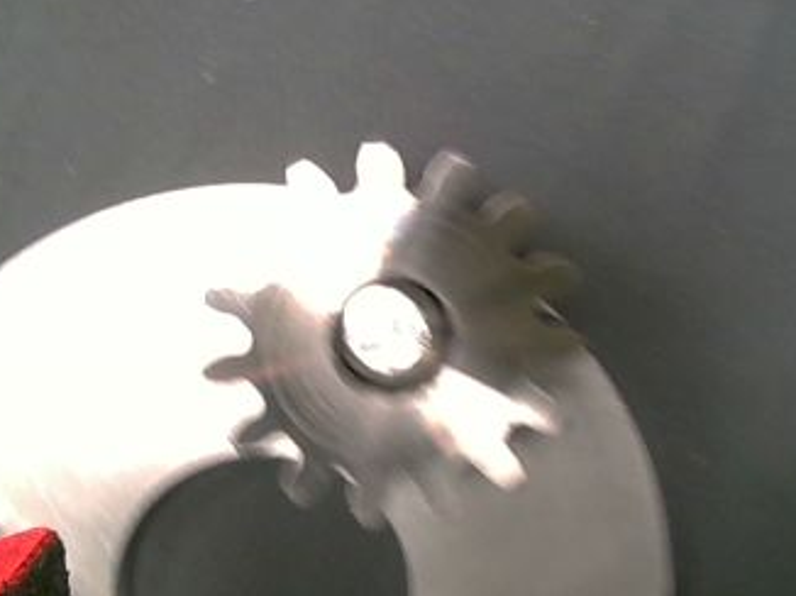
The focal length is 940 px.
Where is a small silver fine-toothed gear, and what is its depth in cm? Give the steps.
Location: (408, 333)
Edge pixels: (290, 271), (543, 433)
Span in pixels = √((543 - 290)² + (433 - 271)²) = 300 px
Physical span ≈ 3.9 cm
Depth = focal length × physical span / span in pixels = 940 × 3.9 / 300 = 12.2 cm
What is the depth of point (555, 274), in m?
0.121
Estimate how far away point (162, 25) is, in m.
0.151
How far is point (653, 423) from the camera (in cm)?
16.3
